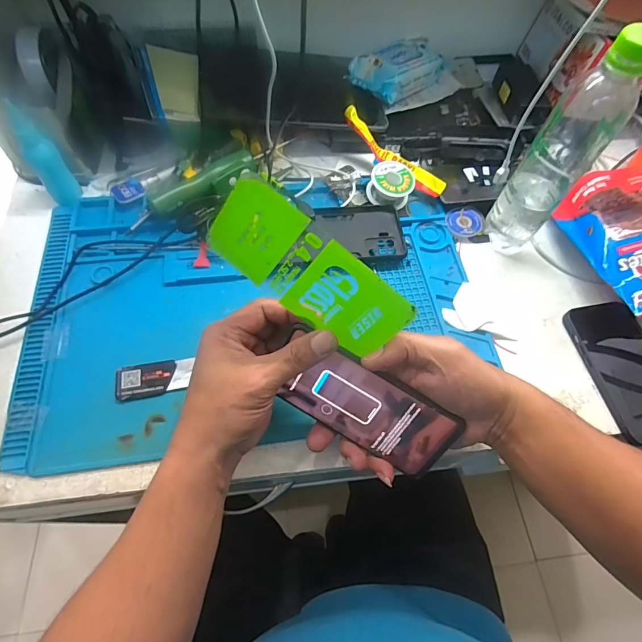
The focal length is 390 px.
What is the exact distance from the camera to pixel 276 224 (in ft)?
0.887

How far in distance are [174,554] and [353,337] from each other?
0.651 feet

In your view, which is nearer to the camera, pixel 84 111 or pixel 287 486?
pixel 287 486

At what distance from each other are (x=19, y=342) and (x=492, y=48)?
2.688 ft

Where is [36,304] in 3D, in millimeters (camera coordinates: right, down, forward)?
(-304, -17, 418)

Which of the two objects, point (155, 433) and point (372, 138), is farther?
point (372, 138)

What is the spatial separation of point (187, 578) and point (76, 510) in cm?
23.4

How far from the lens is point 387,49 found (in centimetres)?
55.3

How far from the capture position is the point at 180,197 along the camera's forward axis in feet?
1.490

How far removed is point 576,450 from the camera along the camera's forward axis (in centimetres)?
28.1

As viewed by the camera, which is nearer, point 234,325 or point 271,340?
point 234,325

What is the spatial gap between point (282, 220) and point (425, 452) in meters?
0.217

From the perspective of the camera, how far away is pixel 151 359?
15.72 inches

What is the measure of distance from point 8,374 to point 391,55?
602 mm

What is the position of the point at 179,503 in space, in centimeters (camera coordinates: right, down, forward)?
(-10.0, 12.8, 27.5)

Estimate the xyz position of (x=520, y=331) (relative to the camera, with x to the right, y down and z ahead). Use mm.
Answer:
(222, 12, 437)

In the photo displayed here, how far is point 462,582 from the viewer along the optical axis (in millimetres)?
481

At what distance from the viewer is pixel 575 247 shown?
0.471 m

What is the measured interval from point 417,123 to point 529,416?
45.5 centimetres

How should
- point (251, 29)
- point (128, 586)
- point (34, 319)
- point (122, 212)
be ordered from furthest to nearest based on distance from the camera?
point (251, 29) > point (122, 212) > point (34, 319) > point (128, 586)

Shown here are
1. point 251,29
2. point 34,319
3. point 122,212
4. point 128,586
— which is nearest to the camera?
point 128,586

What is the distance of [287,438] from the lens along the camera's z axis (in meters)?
0.371

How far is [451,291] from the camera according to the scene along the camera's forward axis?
445 millimetres
